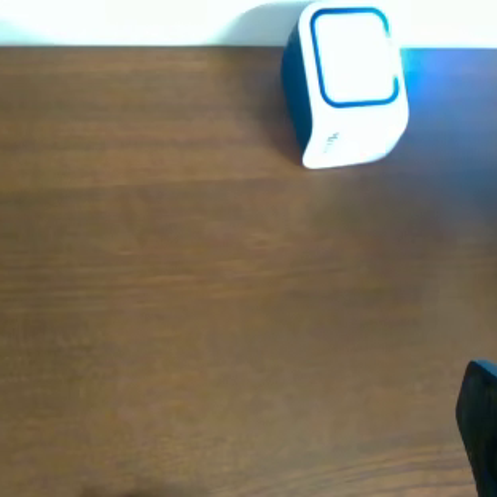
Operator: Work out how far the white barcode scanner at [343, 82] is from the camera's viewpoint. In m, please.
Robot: Somewhere near 0.441 m.
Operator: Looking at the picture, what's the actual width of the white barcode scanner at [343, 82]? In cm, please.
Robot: About 10.5 cm.
